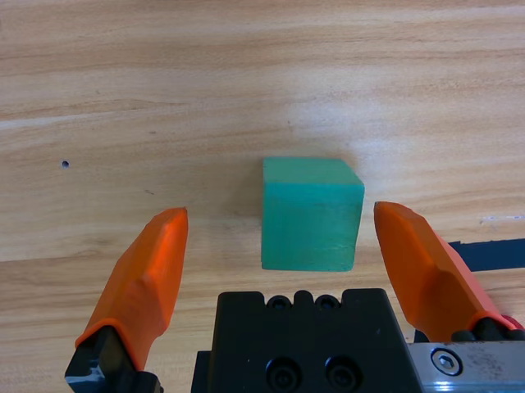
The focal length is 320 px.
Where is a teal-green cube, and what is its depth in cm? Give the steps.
Location: (314, 196)
Edge pixels: (263, 213), (360, 215)
Apparent span = sqrt((360 - 263)^2 + (215 - 213)^2) = 97 px
True span ≈ 3.9 cm
Depth = focal length * true span / apparent span = 320 * 3.9 / 97 = 12.9 cm
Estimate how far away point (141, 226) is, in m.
0.178
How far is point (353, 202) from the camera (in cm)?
12.7
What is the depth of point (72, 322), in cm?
20.3
